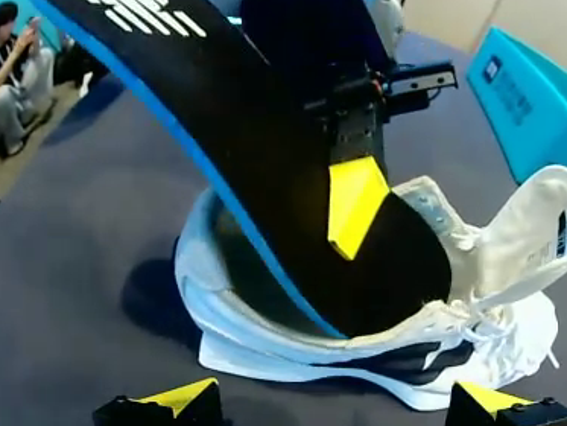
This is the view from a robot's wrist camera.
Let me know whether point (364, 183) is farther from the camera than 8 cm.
Yes.

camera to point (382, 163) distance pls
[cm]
~14 cm.

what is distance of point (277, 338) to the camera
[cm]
~14 cm.

